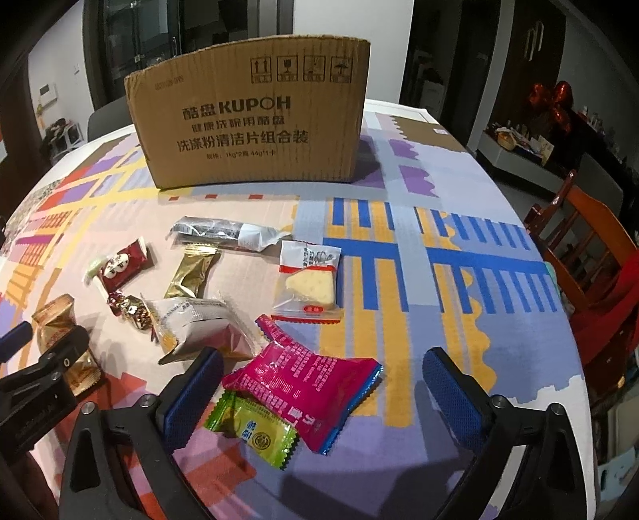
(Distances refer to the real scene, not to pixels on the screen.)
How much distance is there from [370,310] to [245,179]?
0.18 m

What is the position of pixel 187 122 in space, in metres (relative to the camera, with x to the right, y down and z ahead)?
(-0.127, -0.143, 0.171)

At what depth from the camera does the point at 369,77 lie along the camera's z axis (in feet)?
3.20

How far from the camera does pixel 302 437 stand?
3.75 inches

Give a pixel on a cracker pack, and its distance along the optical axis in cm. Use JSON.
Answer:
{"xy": [310, 280], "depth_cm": 15.9}

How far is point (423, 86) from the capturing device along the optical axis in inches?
91.59

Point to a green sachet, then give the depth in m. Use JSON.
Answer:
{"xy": [256, 428], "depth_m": 0.102}

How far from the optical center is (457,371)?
3.27 inches

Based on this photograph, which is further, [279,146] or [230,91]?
[279,146]

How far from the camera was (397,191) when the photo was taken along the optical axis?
241mm

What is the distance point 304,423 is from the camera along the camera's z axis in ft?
0.31

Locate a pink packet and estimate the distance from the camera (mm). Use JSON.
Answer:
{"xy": [304, 384], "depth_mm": 101}

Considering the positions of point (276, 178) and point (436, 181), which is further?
point (436, 181)

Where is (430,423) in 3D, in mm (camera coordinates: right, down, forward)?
(62, 85, 114)

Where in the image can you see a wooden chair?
(587,248)

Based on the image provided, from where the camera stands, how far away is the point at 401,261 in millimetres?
184

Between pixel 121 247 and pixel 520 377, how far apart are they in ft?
1.20

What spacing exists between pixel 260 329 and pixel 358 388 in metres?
0.06

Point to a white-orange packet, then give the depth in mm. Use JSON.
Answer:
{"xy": [200, 324], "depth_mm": 108}

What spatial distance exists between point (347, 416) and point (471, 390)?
0.07 m

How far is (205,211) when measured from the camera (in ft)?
0.69

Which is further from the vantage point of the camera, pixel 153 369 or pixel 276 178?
pixel 276 178

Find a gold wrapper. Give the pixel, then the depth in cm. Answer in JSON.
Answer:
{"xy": [192, 272], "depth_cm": 15.7}
